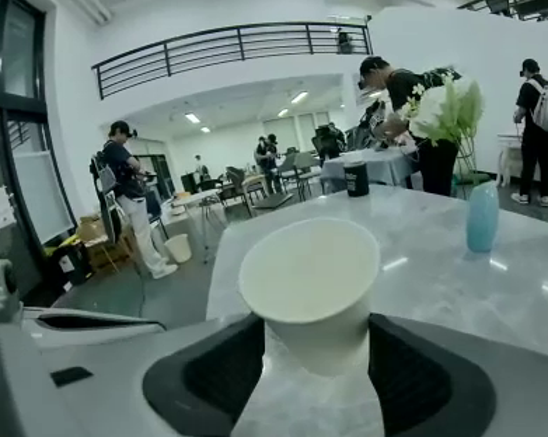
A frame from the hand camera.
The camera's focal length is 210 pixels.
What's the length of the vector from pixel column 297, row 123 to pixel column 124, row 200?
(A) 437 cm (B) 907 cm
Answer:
A
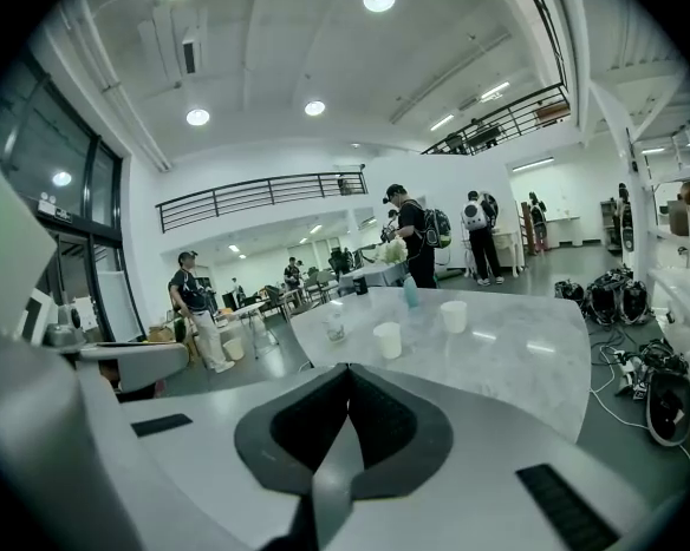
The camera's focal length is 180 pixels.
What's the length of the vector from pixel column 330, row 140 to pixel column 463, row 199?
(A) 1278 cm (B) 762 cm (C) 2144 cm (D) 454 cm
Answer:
D
